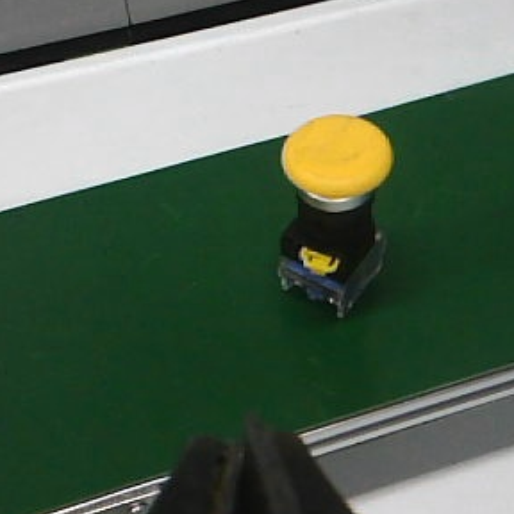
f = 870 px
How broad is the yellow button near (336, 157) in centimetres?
Around 3.6 cm across.

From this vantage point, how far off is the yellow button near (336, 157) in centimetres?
28.9 cm, roughly.

